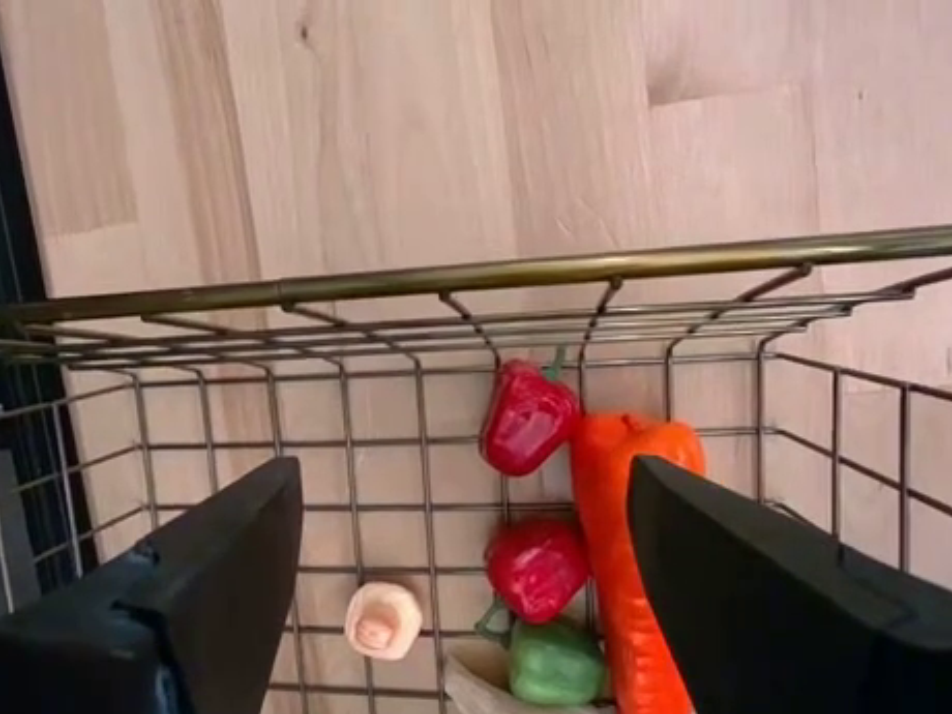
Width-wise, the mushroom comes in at 2.8 centimetres.
